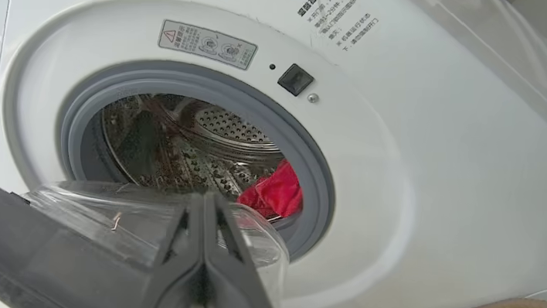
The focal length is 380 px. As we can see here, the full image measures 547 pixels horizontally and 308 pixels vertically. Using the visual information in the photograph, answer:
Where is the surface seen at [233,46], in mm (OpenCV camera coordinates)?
(-33, -87, 313)

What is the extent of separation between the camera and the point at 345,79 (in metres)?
0.315

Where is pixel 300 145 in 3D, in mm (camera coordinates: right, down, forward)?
(22, -7, 363)

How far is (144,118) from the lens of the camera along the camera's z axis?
75.4 centimetres

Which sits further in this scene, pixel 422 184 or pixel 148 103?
pixel 148 103

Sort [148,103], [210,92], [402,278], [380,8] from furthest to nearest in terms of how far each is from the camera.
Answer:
[148,103] > [402,278] > [210,92] > [380,8]

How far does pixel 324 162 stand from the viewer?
1.243 ft

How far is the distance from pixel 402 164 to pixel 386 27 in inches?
4.95

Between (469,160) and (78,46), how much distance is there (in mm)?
338

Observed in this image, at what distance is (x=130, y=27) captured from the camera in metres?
0.308

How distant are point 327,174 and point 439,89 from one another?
12.8 centimetres

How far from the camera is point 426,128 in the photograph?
1.050 ft

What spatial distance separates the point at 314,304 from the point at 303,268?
0.061 meters

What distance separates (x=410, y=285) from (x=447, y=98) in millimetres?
237

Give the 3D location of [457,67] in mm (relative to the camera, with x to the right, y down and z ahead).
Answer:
(120, -57, 285)

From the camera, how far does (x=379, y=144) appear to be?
0.349 m

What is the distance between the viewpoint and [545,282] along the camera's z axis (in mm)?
412

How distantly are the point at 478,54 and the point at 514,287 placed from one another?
26.8 cm

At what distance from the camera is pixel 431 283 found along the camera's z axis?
0.439m

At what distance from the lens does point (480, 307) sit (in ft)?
1.469

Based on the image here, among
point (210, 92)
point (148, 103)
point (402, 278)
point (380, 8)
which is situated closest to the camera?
point (380, 8)

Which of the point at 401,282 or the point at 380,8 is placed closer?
the point at 380,8

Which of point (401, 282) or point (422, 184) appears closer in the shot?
point (422, 184)
